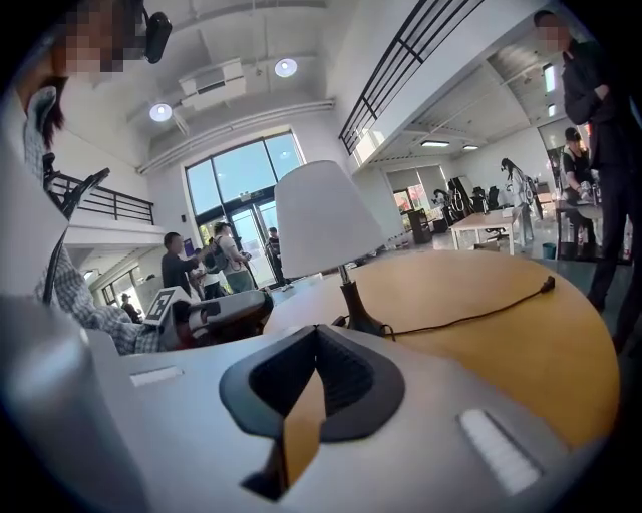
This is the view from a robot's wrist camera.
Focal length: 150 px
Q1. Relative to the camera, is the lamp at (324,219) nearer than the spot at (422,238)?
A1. yes

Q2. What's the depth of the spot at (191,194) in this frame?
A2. 326.5 centimetres

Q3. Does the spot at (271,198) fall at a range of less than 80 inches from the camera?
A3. no

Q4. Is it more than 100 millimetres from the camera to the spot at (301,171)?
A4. yes

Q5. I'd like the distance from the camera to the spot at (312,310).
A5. 51.6 centimetres

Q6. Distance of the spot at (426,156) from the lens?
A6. 377.5 centimetres

